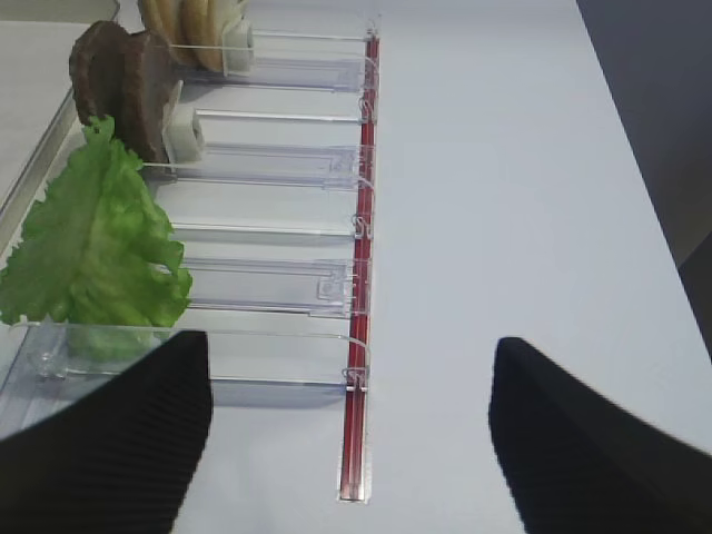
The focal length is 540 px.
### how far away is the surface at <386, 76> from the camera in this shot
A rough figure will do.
About 18 in.

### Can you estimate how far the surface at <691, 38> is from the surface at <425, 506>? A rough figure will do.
Around 24 in.

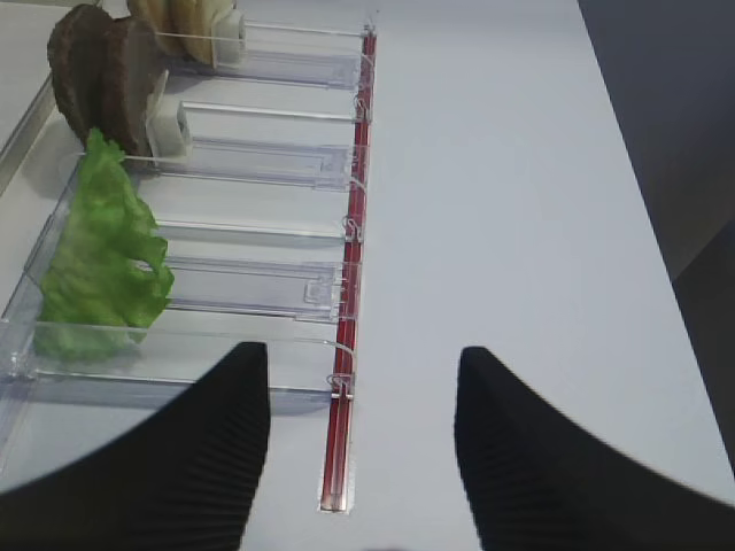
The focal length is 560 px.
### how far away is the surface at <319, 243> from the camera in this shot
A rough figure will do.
About 14 in.

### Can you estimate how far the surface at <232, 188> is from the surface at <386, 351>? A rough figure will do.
Around 6 in.

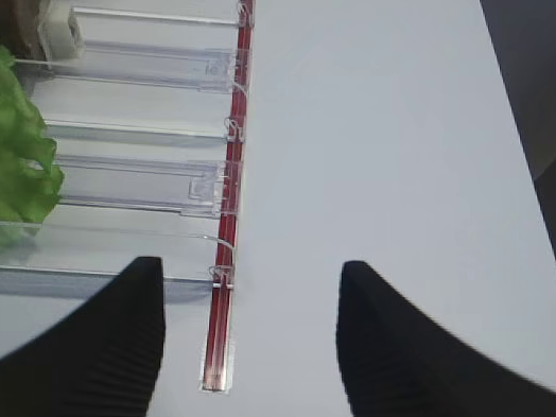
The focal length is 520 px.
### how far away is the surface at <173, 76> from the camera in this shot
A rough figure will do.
About 15 in.

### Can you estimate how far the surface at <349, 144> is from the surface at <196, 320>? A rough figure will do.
Around 6 in.

